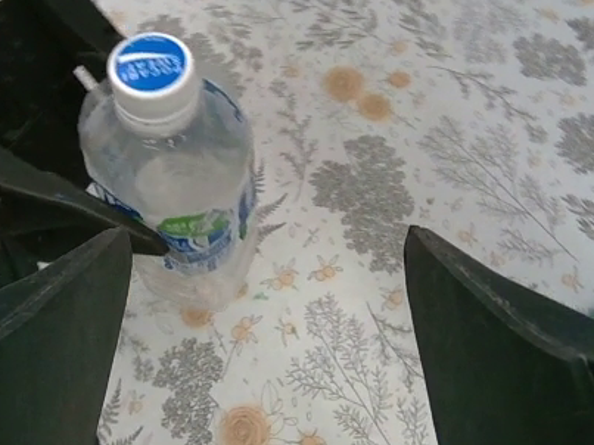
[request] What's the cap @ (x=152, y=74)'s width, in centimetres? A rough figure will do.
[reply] 3 centimetres
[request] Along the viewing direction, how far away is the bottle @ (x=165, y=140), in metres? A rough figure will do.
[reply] 0.21 metres
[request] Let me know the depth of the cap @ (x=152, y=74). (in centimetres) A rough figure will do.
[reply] 19 centimetres
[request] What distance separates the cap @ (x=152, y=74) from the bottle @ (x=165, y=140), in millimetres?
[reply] 26 millimetres
